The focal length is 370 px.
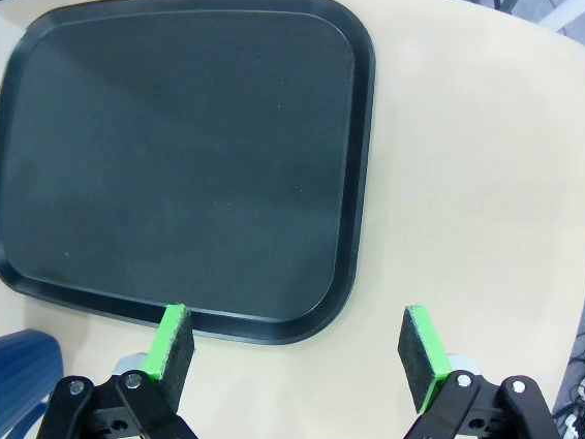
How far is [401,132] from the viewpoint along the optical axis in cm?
27.4

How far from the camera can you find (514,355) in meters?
0.276

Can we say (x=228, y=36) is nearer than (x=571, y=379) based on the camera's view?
Yes

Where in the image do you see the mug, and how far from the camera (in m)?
(7, 376), 0.209 m

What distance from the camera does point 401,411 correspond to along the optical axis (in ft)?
0.927

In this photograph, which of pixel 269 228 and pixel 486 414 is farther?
pixel 269 228

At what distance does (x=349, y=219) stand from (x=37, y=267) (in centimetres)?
28.2

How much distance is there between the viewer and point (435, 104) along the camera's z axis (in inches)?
10.70

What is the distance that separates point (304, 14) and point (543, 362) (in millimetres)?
373

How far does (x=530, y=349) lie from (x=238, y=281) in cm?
26.5

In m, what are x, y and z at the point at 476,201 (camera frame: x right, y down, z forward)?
(0.147, -0.014, 0.273)

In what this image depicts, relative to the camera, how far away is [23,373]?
0.228 m

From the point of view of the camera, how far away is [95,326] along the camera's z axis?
0.950ft

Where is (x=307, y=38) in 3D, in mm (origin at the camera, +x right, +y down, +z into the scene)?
(11, -142, 270)

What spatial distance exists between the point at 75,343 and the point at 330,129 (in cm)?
29.2

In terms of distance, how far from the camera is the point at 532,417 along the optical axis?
3.17 inches

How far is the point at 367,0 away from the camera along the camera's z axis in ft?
0.889
